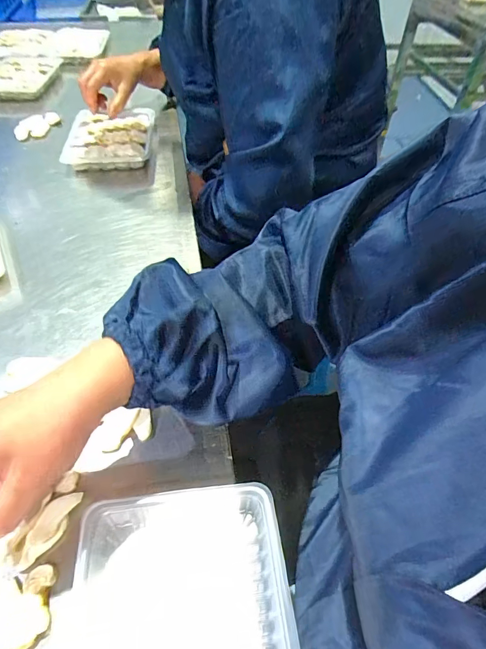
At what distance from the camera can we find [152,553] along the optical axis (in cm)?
28.0

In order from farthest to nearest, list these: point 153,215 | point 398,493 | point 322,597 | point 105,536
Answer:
point 153,215
point 105,536
point 322,597
point 398,493

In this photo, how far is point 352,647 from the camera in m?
0.21

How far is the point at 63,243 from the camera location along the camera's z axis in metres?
0.56

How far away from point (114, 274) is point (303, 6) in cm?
38.2

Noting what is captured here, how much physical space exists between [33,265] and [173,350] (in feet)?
1.17

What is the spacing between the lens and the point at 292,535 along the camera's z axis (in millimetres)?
330

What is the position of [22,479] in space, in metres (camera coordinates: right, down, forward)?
(-0.132, 0.095, 0.222)

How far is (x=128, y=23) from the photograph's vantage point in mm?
1234

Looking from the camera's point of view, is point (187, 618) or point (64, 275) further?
point (64, 275)

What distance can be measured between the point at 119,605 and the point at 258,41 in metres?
0.59

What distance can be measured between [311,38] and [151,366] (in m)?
0.47

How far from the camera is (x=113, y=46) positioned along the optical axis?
118.3 cm

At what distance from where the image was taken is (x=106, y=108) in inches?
31.26

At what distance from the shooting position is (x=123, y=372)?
0.25 m

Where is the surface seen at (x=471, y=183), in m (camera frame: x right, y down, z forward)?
(0.104, -0.061, 0.183)

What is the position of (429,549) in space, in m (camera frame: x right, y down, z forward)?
(0.080, 0.097, 0.152)

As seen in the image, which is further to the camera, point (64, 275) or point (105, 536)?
point (64, 275)

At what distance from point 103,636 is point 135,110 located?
820 mm

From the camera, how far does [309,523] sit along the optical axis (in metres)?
0.32

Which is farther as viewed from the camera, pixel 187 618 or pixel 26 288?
pixel 26 288

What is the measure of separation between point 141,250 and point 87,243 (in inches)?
2.87

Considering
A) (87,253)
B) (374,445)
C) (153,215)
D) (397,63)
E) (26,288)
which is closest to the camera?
(374,445)
